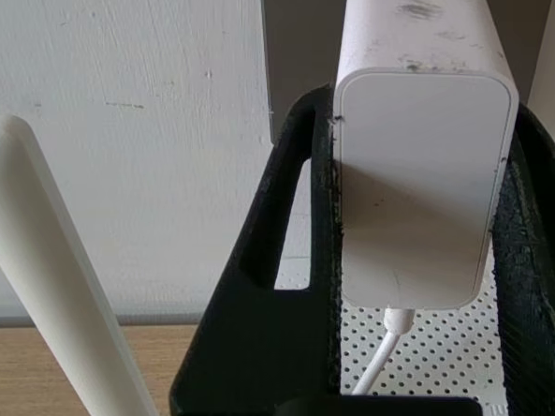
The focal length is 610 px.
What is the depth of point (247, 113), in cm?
21.3
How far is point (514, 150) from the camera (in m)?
0.101
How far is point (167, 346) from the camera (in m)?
0.265
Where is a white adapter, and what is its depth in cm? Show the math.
Location: (425, 106)
Opposite edges: (334, 131), (510, 140)
Apparent span = √((510 - 334)² + (140 - 131)²) = 176 px
Real span ≈ 2.7 cm
Depth = focal length × real span / apparent span = 610 × 2.7 / 176 = 9.4 cm
